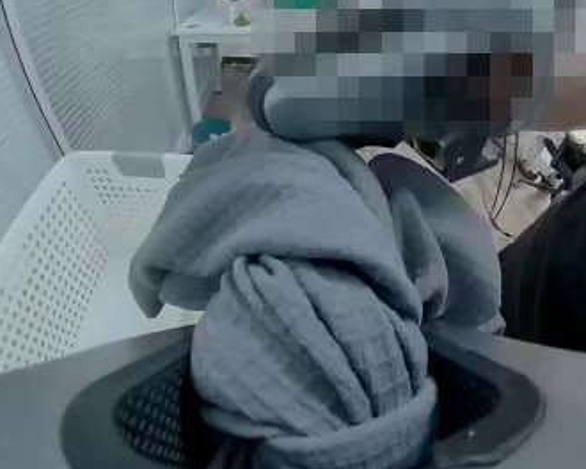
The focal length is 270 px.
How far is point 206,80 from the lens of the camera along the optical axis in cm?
186.2

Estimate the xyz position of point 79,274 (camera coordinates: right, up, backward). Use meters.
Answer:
(-0.339, -0.073, -0.370)

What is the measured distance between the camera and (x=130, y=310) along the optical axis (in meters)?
0.409

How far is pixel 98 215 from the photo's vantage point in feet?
1.321

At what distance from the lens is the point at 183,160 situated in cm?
33.4

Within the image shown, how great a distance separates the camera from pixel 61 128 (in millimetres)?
567

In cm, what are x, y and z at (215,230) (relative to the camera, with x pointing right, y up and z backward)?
(-2.7, 0.1, -9.3)

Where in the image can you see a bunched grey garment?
(308, 320)

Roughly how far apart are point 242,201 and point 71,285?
1.400 ft

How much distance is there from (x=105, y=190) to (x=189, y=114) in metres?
1.523

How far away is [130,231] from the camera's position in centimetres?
43.8

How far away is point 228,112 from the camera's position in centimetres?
205.0

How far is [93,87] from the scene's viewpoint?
66.6cm
